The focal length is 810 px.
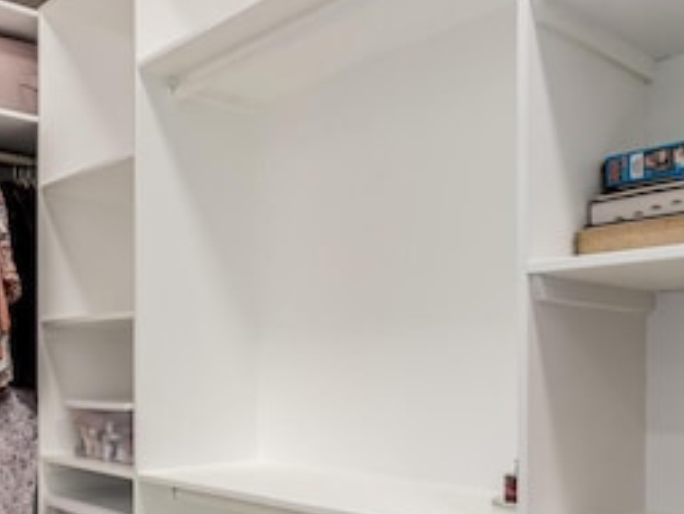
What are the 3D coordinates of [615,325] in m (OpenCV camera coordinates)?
(0.44, 0.12, 1.32)

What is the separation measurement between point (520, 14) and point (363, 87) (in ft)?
2.58

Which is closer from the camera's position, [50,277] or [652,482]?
[652,482]

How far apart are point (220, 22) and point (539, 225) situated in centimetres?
91

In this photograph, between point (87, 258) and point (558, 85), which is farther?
point (87, 258)

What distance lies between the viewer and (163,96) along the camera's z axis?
6.74ft

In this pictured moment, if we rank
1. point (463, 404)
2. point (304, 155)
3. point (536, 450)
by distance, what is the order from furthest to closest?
point (304, 155)
point (463, 404)
point (536, 450)

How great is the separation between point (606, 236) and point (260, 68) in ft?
3.53

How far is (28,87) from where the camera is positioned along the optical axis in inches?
96.4

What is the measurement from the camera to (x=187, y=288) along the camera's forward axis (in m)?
2.04

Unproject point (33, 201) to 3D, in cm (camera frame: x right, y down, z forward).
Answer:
(-95, -16, 251)

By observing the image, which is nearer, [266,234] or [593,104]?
[593,104]

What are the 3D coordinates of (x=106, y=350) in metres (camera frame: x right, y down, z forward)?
(-0.72, 0.29, 2.45)

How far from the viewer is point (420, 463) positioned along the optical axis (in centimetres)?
174

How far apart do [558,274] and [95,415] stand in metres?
1.51

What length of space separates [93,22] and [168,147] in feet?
1.95

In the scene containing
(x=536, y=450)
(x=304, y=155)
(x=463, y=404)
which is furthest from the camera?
(x=304, y=155)

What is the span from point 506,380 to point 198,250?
2.89 ft

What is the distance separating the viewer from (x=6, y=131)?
2478 millimetres

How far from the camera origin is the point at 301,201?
211cm

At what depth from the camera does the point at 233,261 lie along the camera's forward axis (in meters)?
2.16

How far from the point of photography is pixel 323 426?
1.96 meters

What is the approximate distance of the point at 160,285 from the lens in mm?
1985
